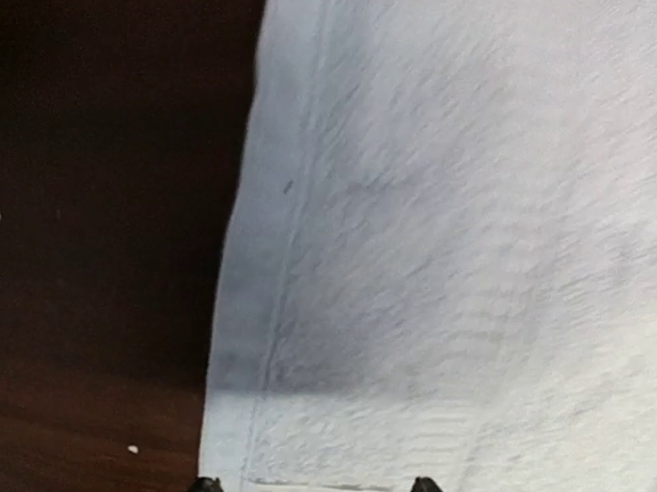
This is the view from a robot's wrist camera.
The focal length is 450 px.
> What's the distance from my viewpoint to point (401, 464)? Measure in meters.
Its depth is about 0.129m.
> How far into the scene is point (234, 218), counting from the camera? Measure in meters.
Depth: 0.110m.
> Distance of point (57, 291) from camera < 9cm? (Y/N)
N
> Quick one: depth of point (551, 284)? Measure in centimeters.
Somewhere near 11.6cm.
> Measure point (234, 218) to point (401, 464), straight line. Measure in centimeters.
roughly 9.2cm
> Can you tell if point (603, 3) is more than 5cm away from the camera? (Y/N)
Y
